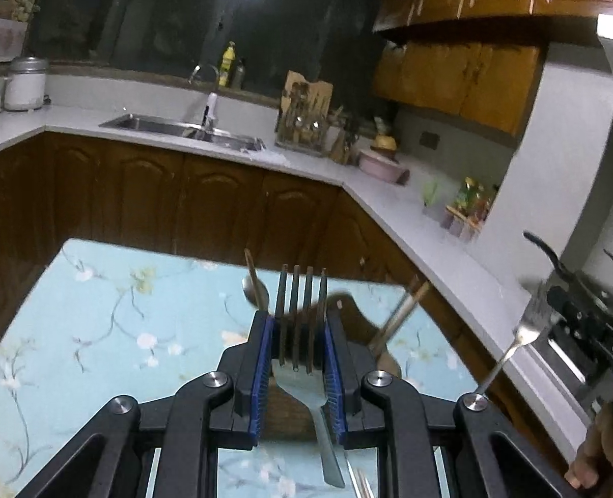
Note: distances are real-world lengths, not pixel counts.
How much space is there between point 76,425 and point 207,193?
4.068 feet

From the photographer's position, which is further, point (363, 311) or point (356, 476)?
point (363, 311)

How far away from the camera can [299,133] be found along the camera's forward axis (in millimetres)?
1753

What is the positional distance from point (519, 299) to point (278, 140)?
148.6cm

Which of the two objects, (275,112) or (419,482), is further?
(275,112)

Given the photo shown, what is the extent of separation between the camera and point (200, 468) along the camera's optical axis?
0.156ft

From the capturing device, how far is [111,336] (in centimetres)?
39.2

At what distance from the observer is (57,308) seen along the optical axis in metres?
0.382

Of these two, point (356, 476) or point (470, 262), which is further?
point (470, 262)

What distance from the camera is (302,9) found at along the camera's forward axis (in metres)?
1.668

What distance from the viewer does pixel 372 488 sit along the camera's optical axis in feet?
1.048

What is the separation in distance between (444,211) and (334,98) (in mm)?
1161

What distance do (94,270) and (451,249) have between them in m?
1.121

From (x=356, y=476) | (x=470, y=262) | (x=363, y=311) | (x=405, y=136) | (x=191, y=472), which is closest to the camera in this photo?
(x=191, y=472)

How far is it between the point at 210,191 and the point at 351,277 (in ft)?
2.414

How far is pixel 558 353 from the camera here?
582 mm

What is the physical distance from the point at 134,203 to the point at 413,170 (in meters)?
1.659

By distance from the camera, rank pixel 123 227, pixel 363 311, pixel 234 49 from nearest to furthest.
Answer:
1. pixel 363 311
2. pixel 123 227
3. pixel 234 49

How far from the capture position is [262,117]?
5.910ft

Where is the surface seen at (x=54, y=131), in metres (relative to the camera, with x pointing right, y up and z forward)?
(-1.147, 0.535, 1.038)

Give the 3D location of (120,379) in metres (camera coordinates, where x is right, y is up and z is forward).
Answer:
(-0.243, -0.174, 0.341)

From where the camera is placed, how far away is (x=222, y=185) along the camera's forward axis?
1390mm

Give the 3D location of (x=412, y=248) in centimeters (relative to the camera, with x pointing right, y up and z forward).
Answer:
(33.3, 0.0, 96.8)
